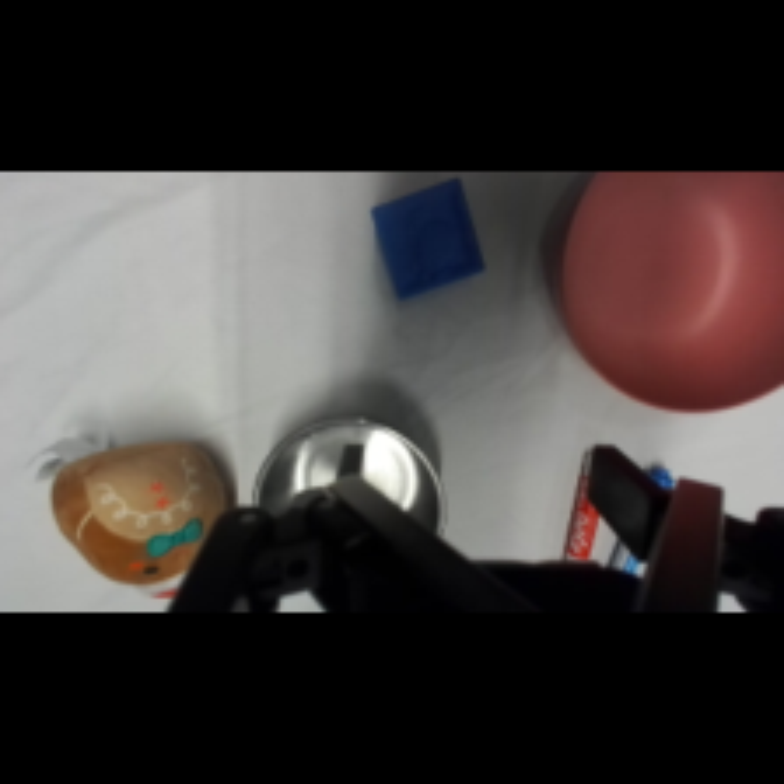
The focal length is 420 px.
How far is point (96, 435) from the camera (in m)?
0.33
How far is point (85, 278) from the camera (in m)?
0.31
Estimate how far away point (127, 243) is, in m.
0.30
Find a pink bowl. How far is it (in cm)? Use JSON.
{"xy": [680, 288], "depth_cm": 30.2}
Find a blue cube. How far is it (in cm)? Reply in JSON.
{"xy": [428, 236], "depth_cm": 25.5}
